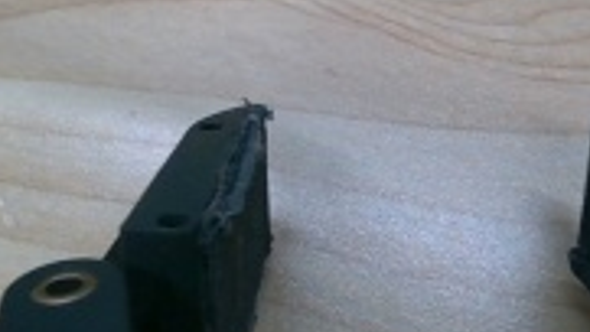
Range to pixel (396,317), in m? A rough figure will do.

0.10

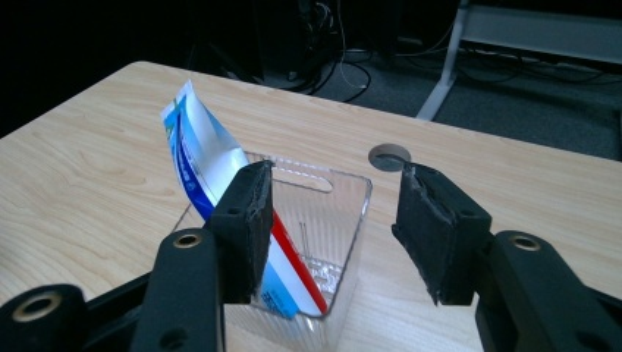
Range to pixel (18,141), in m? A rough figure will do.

0.47

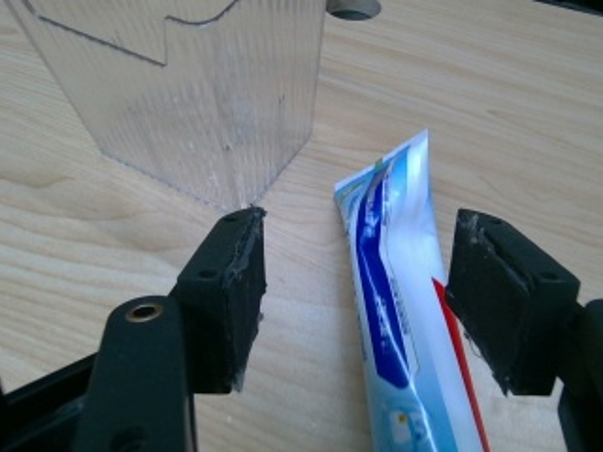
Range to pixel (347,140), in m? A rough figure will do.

0.25

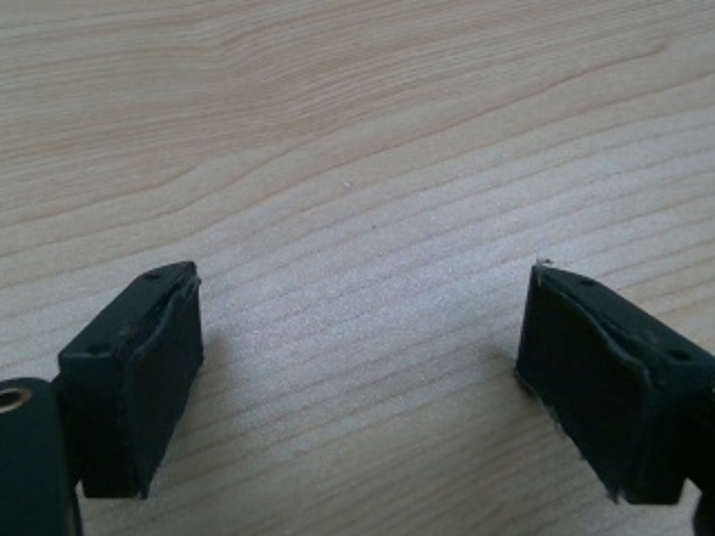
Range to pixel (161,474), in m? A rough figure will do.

0.10

